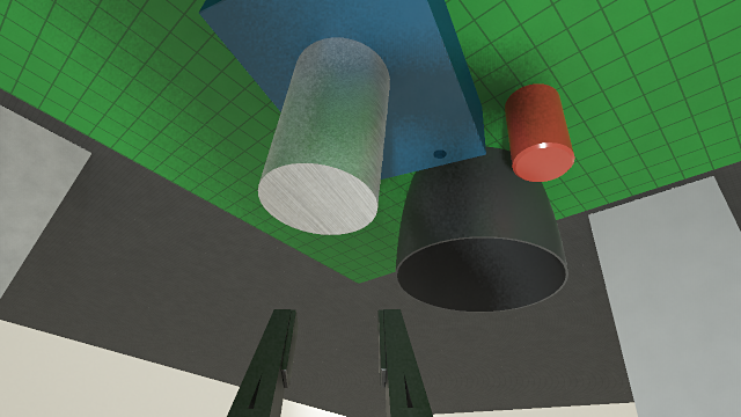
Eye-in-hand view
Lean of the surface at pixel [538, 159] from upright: 90°
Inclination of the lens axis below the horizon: 35°
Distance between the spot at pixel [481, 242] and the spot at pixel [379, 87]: 0.194 m
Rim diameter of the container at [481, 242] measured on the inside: 0.100 m
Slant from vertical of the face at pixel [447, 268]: 4°
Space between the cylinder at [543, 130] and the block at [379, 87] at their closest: 0.012 m
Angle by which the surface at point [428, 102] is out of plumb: 90°
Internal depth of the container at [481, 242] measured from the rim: 0.068 m
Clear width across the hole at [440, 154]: 0.007 m
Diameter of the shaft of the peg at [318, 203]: 0.042 m
